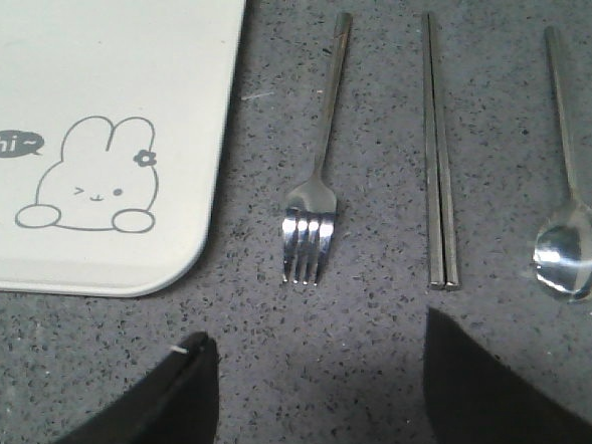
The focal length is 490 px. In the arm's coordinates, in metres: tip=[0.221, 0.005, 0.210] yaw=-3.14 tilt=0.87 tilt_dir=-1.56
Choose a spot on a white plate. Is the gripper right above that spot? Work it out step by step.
White plate: at (113, 87)
Spot straight below the gripper: (329, 427)
Offset right in the image ≈ -0.120 m
Offset up in the image ≈ 0.182 m
Image right, in the arm's axes = (cos(yaw), sin(yaw)) = (cos(-3.14), sin(-3.14)) = (-1.000, -0.002)
Image up, in the arm's axes = (-sin(yaw), cos(yaw)) = (0.002, -1.000)
Move = offset right × image right + offset up × image up = -0.120 × (-1.000, -0.002) + 0.182 × (0.002, -1.000) = (0.120, -0.182) m
New position = tip + move = (0.221, 0.005) + (0.120, -0.182) = (0.341, -0.177) m
Length of the move = √(0.120² + (-0.182)²) = 0.218 m
Lined up (within 0.02 m)? 0.218 ≥ 0.02, so no
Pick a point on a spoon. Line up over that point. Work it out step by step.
Spoon: at (573, 246)
Spot straight below the gripper: (329, 427)
Offset right in the image ≈ 0.120 m
Offset up in the image ≈ 0.081 m
Image right, in the arm's axes = (cos(yaw), sin(yaw)) = (cos(-3.14), sin(-3.14)) = (-1.000, -0.002)
Image up, in the arm's axes = (-sin(yaw), cos(yaw)) = (0.002, -1.000)
Move = offset right × image right + offset up × image up = 0.120 × (-1.000, -0.002) + 0.081 × (0.002, -1.000) = (-0.120, -0.081) m
New position = tip + move = (0.221, 0.005) + (-0.120, -0.081) = (0.101, -0.076) m
Length of the move = √((-0.120)² + (-0.081)²) = 0.145 m
Lined up already (within 0.02 m)? 0.145 ≥ 0.02, so no
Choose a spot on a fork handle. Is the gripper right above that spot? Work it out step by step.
Fork handle: at (343, 22)
Spot straight below the gripper: (329, 427)
Offset right in the image ≈ 0.014 m
Offset up in the image ≈ 0.238 m
Image right, in the arm's axes = (cos(yaw), sin(yaw)) = (cos(-3.14), sin(-3.14)) = (-1.000, -0.002)
Image up, in the arm's axes = (-sin(yaw), cos(yaw)) = (0.002, -1.000)
Move = offset right × image right + offset up × image up = 0.014 × (-1.000, -0.002) + 0.238 × (0.002, -1.000) = (-0.014, -0.238) m
New position = tip + move = (0.221, 0.005) + (-0.014, -0.238) = (0.207, -0.233) m
Length of the move = √((-0.014)² + (-0.238)²) = 0.238 m
Lined up (within 0.02 m)? 0.238 ≥ 0.02, so no
